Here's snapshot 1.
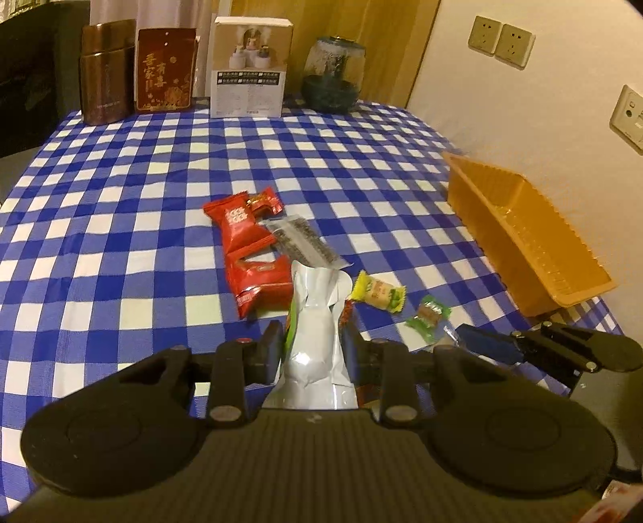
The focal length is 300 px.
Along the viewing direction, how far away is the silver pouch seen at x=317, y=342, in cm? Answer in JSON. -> {"answer_cm": 13.7}
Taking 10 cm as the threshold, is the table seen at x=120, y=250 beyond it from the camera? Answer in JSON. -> {"answer": true}
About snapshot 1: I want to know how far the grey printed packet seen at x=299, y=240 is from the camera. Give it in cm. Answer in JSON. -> {"answer_cm": 26.8}
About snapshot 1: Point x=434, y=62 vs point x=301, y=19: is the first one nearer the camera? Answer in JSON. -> {"answer": false}
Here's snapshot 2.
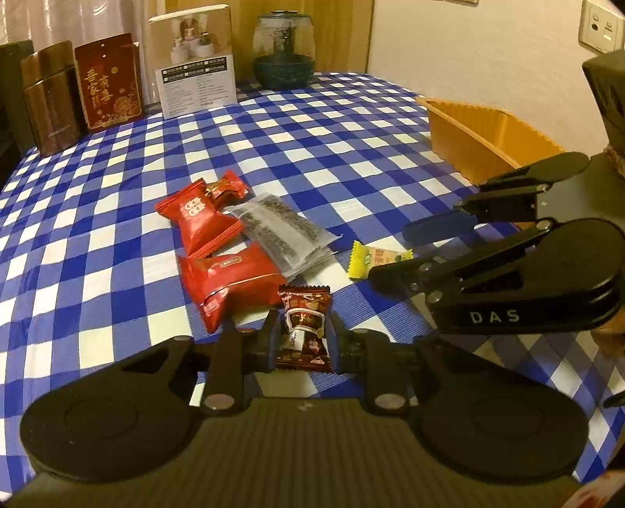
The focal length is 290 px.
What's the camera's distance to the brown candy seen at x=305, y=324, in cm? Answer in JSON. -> {"answer_cm": 15.0}
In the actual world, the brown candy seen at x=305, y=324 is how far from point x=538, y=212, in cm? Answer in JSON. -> {"answer_cm": 13.5}
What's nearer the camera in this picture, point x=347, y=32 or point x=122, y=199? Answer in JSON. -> {"answer": "point x=122, y=199"}
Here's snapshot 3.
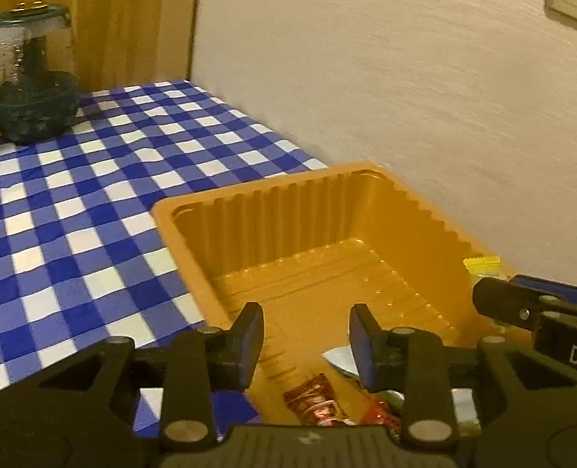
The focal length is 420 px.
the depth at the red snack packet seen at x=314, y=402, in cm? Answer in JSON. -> {"answer_cm": 24.6}
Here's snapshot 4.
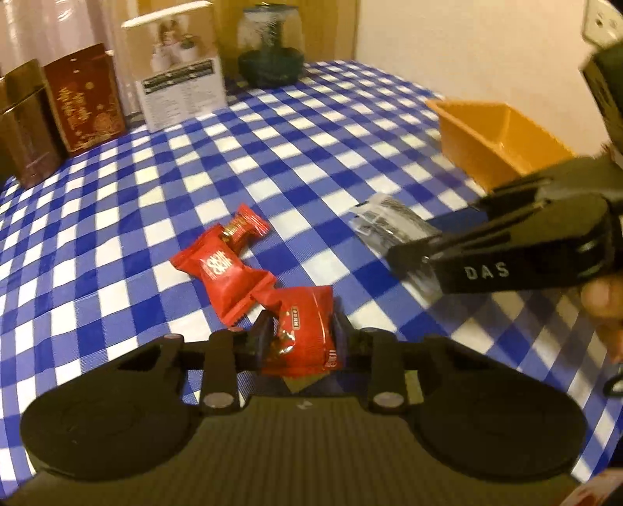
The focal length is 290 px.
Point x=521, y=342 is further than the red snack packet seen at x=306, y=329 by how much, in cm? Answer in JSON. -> {"answer_cm": 3.4}
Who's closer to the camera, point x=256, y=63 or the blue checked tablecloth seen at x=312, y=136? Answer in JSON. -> {"answer": "blue checked tablecloth seen at x=312, y=136"}
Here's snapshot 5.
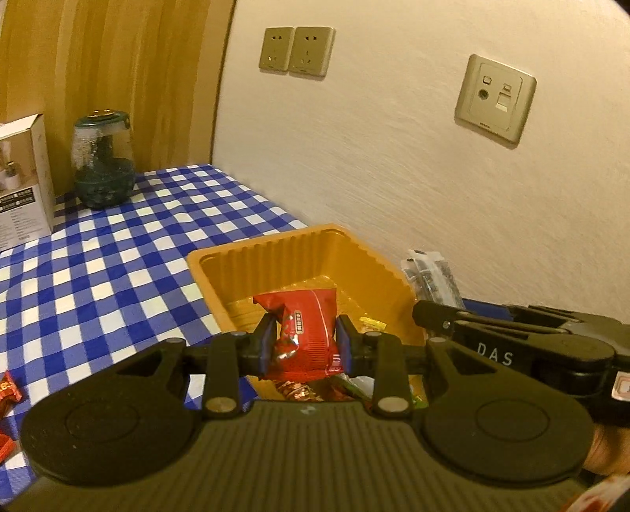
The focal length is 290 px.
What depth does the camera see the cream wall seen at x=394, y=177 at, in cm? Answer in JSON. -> {"answer_cm": 38.2}
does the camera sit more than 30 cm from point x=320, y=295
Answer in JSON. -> {"answer": false}
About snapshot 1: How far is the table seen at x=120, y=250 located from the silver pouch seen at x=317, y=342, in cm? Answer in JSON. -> {"answer_cm": 21.5}
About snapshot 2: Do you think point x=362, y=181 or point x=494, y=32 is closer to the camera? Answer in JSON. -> {"answer": "point x=362, y=181"}
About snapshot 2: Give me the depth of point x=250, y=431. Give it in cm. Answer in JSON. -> {"answer_cm": 5.1}
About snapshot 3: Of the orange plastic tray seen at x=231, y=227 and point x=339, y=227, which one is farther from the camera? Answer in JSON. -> {"answer": "point x=339, y=227"}
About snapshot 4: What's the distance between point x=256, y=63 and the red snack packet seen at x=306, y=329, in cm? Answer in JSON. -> {"answer_cm": 48.3}
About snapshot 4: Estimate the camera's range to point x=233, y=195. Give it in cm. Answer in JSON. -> {"answer_cm": 28.1}
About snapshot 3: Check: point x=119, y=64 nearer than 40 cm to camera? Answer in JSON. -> {"answer": false}
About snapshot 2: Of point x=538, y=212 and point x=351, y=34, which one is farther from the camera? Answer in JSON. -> {"answer": "point x=351, y=34"}
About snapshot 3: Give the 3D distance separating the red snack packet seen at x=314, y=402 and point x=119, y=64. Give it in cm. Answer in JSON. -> {"answer_cm": 57.4}
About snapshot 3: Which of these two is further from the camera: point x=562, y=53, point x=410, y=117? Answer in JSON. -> {"answer": "point x=410, y=117"}
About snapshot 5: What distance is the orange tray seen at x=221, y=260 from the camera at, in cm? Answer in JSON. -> {"answer_cm": 30.6}
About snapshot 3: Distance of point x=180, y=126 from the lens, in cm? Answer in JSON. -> {"answer_cm": 53.1}
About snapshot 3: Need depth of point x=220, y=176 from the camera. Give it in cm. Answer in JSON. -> {"answer_cm": 44.7}
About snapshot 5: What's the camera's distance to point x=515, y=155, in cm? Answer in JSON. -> {"answer_cm": 25.9}
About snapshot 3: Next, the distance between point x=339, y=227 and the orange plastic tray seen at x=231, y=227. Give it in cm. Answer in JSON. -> {"answer_cm": 10.8}
